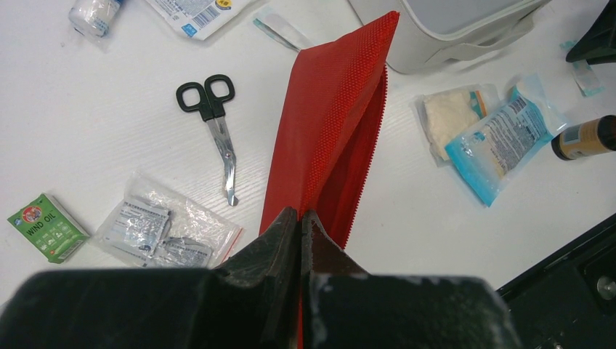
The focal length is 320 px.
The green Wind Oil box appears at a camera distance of 11 inches.
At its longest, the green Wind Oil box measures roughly 2 inches.
